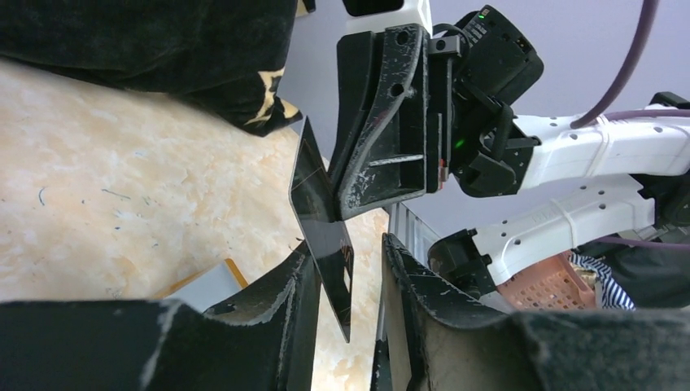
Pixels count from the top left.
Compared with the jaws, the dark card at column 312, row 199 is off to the left.
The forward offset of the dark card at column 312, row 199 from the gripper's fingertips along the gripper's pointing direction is 6 mm.
